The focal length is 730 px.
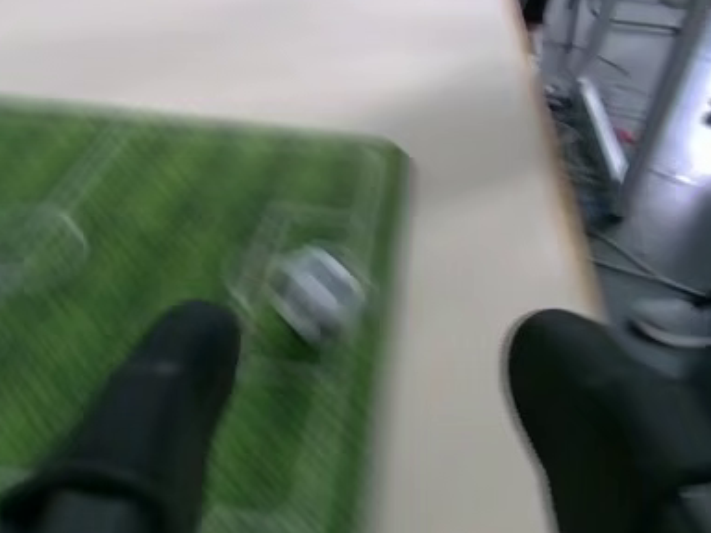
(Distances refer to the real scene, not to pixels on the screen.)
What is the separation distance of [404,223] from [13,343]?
0.132 meters

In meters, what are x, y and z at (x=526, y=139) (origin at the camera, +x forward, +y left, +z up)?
(0.314, -0.072, 0.053)

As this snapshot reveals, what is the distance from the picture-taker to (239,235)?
24.7 centimetres

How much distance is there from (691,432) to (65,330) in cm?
17.2

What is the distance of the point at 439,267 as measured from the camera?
237 mm

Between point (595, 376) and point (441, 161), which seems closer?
point (595, 376)

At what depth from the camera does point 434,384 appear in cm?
19.4

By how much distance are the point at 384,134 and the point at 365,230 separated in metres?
0.075

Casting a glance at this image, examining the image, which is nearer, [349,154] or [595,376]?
[595,376]

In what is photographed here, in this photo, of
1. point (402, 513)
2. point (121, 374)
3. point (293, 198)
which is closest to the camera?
point (121, 374)

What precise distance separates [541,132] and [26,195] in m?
0.211

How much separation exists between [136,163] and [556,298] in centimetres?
16.6

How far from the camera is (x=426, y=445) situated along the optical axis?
0.176 metres

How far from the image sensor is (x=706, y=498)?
0.074 meters

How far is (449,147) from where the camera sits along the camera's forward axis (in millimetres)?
306

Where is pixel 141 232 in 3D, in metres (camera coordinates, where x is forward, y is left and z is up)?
(0.247, 0.073, 0.012)

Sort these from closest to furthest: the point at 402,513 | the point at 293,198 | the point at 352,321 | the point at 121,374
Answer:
the point at 121,374 → the point at 402,513 → the point at 352,321 → the point at 293,198

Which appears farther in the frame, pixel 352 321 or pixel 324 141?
pixel 324 141

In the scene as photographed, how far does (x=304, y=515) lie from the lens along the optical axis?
0.157 m

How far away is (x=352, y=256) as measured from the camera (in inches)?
9.43

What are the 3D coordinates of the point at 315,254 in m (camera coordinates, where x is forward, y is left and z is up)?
(0.234, 0.013, 0.004)

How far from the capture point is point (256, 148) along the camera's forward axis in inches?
11.72

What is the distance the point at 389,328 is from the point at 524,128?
5.95 inches
